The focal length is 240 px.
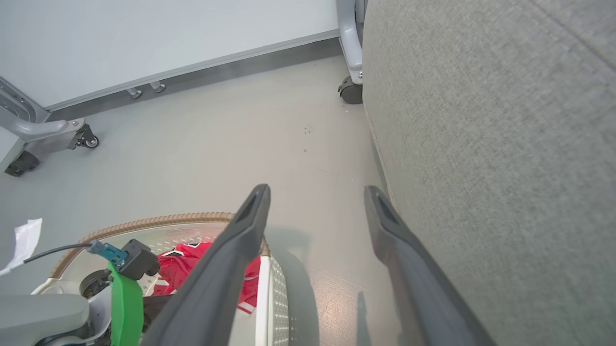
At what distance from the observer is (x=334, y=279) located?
35.8cm

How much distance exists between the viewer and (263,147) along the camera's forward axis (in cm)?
52.8

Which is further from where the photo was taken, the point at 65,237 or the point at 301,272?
the point at 65,237

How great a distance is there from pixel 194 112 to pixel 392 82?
0.592 m

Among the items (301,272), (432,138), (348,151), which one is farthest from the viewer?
(348,151)

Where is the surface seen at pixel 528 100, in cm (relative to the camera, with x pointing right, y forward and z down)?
(9.3, 9.5, -3.0)

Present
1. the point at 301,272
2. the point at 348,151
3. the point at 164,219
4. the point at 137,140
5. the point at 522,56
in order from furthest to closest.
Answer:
the point at 137,140 → the point at 348,151 → the point at 301,272 → the point at 164,219 → the point at 522,56

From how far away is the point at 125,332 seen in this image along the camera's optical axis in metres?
0.217

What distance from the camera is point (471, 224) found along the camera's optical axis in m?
0.123

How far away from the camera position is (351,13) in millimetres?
540

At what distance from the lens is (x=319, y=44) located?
2.287 ft

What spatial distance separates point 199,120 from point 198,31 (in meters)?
0.214

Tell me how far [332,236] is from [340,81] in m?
0.390

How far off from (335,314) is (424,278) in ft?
1.054

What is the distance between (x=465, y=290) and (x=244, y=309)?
0.308 metres

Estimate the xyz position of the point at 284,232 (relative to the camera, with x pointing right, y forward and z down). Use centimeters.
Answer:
(-3.9, 41.4, 10.5)

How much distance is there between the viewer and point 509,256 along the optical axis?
0.331 feet

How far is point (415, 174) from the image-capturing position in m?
0.184

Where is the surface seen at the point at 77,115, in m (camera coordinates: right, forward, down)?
(-0.783, 0.774, -0.197)

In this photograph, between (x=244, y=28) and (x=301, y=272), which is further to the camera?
(x=244, y=28)

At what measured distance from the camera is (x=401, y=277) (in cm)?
6.8

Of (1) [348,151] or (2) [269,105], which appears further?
(2) [269,105]

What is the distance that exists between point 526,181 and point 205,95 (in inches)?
28.93
